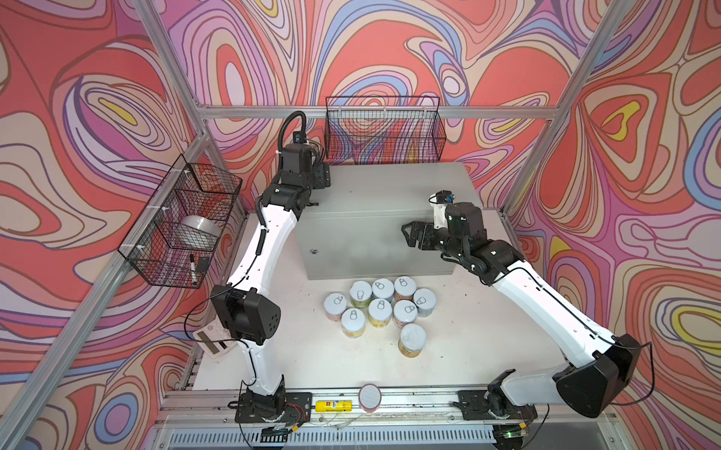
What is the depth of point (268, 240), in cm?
52.1
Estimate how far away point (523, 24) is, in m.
0.766
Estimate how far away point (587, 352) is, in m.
0.410
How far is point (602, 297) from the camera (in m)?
0.773
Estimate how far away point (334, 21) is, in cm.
76.1
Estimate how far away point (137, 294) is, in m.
0.687
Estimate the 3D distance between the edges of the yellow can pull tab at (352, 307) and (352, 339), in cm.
9.5
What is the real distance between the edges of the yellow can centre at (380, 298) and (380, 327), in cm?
9.1
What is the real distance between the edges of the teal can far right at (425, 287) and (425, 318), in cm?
10.2
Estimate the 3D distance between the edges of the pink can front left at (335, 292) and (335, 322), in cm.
9.3
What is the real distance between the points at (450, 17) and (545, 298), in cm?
77.6
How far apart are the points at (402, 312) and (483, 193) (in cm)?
69.0
